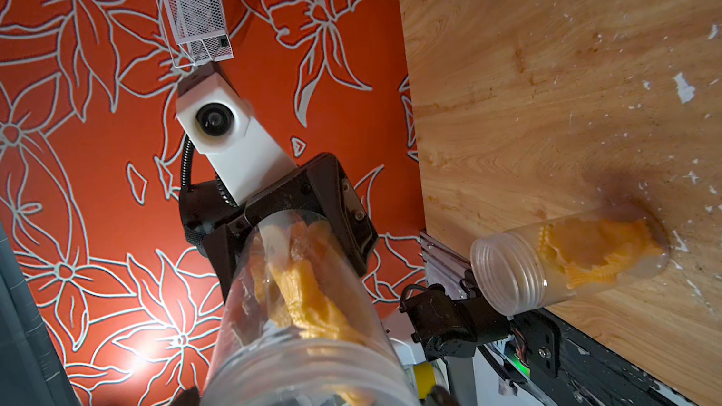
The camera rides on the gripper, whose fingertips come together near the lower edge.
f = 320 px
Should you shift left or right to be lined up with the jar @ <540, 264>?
Easy: right.
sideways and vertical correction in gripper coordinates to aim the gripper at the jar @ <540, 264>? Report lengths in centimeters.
It's 17.5 centimeters to the right and 5.0 centimeters down in the gripper's frame.
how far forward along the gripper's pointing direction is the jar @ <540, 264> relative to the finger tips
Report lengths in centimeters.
Roughly 14.8 centimeters.
